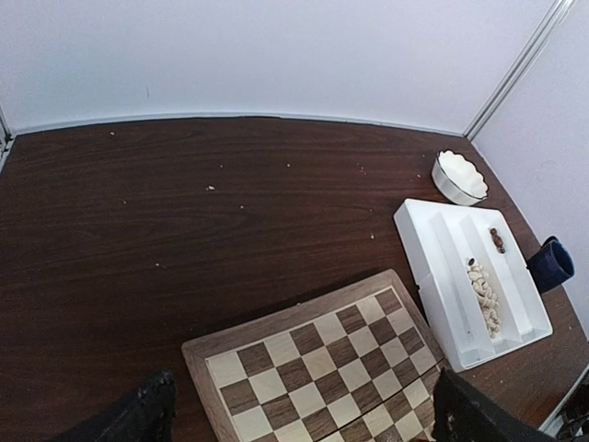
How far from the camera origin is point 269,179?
0.476m

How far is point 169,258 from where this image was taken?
0.354 metres

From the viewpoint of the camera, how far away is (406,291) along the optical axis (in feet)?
1.303

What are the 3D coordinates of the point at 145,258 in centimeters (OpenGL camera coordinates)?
(-19.1, -3.4, -34.4)

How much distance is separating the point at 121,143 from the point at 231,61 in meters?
0.235

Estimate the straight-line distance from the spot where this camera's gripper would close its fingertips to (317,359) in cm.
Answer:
23.4

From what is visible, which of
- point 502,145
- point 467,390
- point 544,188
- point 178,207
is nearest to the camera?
point 467,390

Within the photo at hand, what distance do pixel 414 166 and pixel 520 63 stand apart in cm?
49.1

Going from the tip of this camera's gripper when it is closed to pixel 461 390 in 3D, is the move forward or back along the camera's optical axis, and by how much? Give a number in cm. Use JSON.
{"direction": "back", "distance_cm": 1.9}

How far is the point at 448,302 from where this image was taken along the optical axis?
1.416ft

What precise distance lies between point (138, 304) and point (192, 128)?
320mm

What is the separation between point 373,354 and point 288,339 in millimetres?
101

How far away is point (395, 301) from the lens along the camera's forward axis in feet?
1.254

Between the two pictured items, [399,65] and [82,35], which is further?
[399,65]

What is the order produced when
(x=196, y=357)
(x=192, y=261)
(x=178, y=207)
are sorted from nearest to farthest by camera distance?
(x=196, y=357)
(x=192, y=261)
(x=178, y=207)

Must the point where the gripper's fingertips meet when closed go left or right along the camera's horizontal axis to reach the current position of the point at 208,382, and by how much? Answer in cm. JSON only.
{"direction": "left", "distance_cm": 9.2}

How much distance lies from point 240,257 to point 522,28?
2.827 feet

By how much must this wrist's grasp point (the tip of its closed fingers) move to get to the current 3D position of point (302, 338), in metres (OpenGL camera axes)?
(-0.001, -0.064, -0.228)

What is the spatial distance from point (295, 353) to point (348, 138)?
44.4 centimetres

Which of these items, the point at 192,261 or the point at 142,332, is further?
the point at 192,261

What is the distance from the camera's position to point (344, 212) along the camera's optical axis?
0.480 meters

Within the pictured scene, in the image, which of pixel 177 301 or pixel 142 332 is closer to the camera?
pixel 142 332

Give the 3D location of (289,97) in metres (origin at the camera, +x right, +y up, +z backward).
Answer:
(-0.026, 0.267, -0.584)

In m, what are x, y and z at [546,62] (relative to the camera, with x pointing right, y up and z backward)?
(0.656, 0.452, -0.568)

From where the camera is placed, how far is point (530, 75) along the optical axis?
62.3 centimetres

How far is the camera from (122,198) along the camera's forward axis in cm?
38.0

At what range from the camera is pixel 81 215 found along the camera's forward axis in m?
0.345
